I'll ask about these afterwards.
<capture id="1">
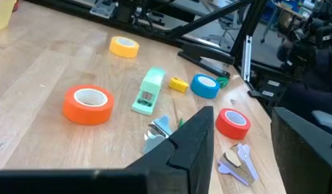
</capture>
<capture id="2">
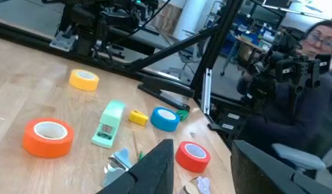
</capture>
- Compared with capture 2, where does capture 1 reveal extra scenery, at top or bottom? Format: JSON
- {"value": "bottom"}
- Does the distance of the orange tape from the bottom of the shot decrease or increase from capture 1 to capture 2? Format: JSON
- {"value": "decrease"}
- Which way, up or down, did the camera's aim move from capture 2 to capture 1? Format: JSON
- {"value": "down"}
